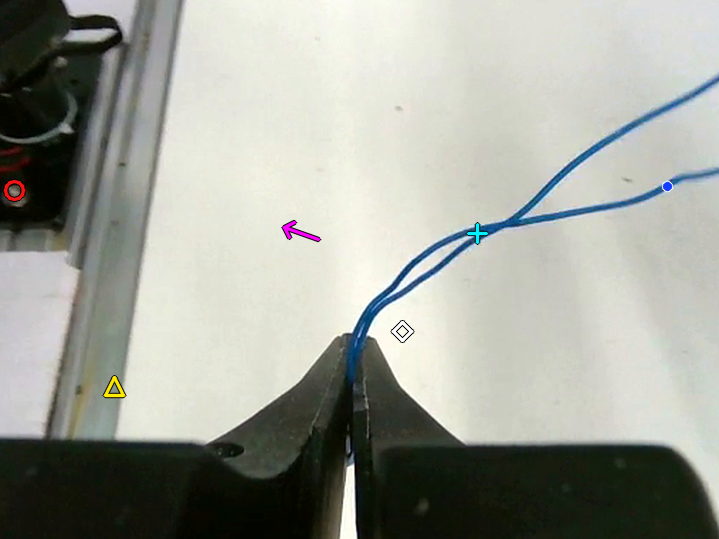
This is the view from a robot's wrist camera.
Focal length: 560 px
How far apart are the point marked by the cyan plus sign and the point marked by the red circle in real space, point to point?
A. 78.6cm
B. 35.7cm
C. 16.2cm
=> B. 35.7cm
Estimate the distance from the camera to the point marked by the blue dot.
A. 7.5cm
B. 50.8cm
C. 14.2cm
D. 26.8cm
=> B. 50.8cm
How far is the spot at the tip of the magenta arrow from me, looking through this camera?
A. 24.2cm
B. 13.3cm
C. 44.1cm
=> C. 44.1cm
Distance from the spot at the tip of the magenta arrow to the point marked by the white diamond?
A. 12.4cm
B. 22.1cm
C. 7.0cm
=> A. 12.4cm
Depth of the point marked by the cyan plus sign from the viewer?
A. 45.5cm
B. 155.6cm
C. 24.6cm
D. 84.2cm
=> A. 45.5cm
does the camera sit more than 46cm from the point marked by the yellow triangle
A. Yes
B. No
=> B. No
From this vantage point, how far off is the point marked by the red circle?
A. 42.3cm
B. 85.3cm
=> A. 42.3cm
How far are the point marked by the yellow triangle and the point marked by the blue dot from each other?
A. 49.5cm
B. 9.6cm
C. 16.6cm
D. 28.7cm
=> A. 49.5cm
